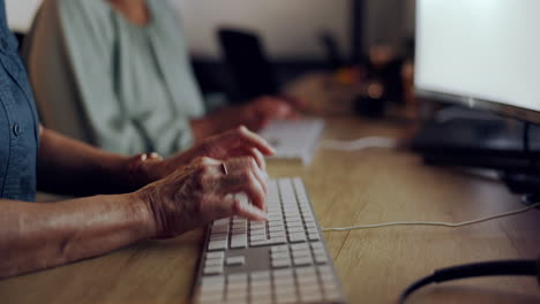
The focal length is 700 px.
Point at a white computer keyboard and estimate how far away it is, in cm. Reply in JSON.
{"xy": [294, 138], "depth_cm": 145.2}
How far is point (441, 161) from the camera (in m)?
1.295
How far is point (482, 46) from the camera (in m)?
1.216
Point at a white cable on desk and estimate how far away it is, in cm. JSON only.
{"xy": [359, 143], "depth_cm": 147.0}
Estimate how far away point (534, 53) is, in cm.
109.8
